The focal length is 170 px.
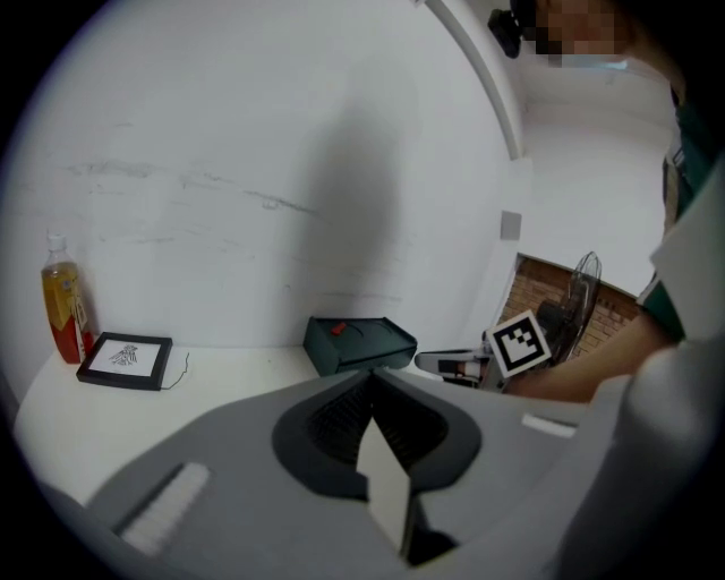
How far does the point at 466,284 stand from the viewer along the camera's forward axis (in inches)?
34.13

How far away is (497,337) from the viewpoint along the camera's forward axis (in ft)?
0.56

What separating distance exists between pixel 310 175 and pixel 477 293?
1228 mm

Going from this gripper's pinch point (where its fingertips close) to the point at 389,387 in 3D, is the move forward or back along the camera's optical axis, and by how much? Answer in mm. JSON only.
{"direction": "back", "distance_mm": 24}

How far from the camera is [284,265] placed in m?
0.29

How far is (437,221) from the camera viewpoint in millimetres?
520

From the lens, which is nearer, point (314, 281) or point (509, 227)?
point (314, 281)

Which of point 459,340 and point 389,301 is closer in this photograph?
point 389,301

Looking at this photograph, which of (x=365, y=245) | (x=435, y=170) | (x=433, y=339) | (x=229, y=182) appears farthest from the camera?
(x=433, y=339)

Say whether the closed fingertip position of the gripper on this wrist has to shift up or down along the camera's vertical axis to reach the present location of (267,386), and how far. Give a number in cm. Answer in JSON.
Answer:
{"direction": "down", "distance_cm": 10.4}

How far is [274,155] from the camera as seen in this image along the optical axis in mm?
212

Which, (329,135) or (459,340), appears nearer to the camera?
(329,135)

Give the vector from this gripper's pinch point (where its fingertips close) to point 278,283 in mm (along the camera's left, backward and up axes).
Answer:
(166, -182, 63)

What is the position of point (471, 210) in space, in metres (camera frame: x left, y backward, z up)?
(-0.479, -0.649, 0.354)

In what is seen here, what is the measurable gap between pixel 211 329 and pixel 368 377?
305 mm

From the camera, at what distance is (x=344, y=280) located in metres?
0.38

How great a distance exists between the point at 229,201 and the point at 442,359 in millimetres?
395

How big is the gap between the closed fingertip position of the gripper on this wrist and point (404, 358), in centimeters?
32.6

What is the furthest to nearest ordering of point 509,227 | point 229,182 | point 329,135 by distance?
point 509,227 → point 329,135 → point 229,182

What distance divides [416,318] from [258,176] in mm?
632

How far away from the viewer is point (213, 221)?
196 mm

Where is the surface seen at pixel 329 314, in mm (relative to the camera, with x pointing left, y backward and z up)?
(81, -386, -58)

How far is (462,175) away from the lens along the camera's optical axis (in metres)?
0.53

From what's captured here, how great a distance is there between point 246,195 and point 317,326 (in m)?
0.26

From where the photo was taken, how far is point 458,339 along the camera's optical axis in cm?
114.7

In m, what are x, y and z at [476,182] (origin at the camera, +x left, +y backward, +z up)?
(-0.500, -0.610, 0.476)

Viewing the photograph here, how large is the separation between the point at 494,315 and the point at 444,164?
3.618 ft
